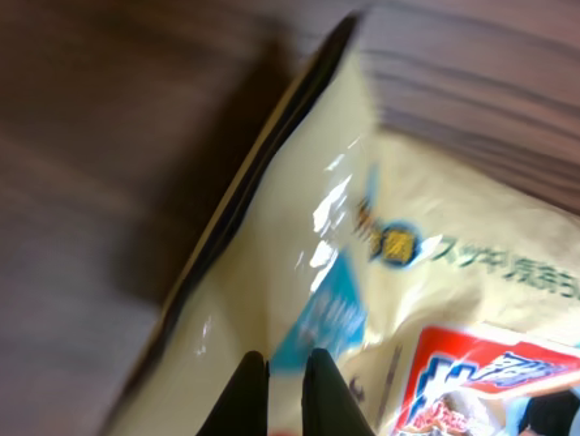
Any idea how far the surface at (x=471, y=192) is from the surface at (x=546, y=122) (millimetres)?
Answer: Approx. 38 millimetres.
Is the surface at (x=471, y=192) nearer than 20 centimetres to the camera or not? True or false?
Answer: True.
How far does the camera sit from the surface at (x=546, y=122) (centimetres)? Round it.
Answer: Approx. 14 centimetres.
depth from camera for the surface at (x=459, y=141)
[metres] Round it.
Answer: Approx. 0.14 metres.
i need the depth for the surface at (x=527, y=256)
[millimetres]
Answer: Approx. 143 millimetres.
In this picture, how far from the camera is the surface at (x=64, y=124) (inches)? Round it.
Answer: Approx. 5 inches.
